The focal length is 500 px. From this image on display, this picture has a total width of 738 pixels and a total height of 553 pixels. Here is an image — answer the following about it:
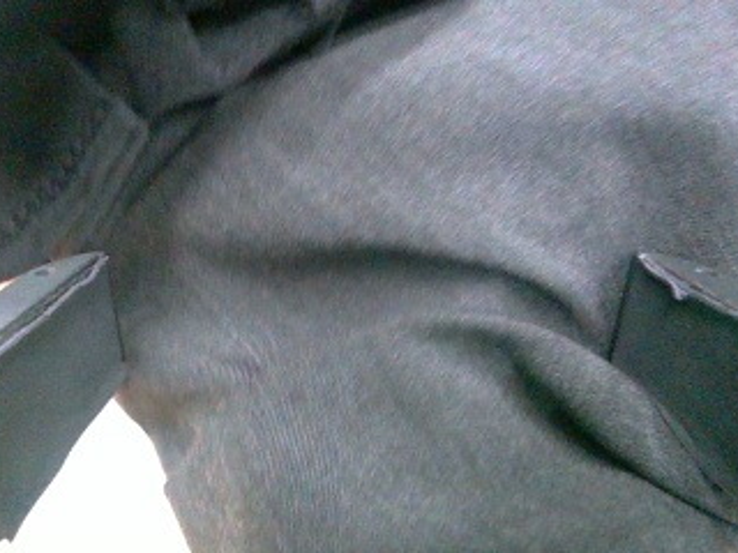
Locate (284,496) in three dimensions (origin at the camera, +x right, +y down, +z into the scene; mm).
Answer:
(-14, 36, 81)

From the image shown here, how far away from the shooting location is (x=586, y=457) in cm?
8.6

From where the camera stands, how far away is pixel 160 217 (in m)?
0.101

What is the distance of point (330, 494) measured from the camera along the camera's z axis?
8.1cm

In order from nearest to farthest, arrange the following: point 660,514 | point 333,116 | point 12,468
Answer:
point 12,468
point 660,514
point 333,116

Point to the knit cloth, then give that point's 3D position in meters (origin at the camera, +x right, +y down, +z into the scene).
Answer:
[388,323], at (0.003, 0.009, 0.093)

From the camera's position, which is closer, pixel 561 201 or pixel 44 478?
pixel 44 478

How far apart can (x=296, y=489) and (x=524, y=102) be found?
0.082 m

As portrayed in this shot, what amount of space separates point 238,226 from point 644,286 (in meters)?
0.073

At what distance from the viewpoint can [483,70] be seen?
10.1 centimetres

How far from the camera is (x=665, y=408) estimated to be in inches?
3.29

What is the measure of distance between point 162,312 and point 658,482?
0.092 metres

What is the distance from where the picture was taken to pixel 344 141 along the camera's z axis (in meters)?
0.100

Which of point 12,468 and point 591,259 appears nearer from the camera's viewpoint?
point 12,468

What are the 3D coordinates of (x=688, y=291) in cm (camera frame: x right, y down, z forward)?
(4.8, 0.2, 7.9)

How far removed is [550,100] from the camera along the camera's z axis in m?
0.099

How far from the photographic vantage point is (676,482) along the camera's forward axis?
0.082 metres
